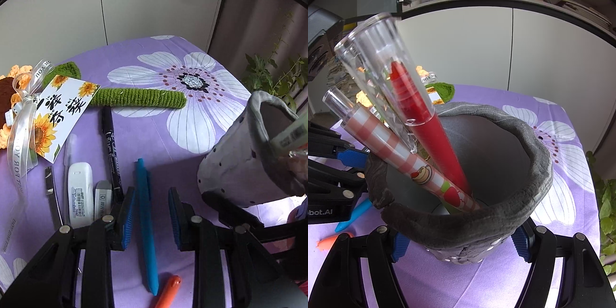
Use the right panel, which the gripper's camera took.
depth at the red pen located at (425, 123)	5.0 cm
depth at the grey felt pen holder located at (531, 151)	5.3 cm
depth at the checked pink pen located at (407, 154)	5.2 cm
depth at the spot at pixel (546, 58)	39.6 cm
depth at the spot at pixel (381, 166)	4.9 cm
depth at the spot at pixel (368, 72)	3.5 cm
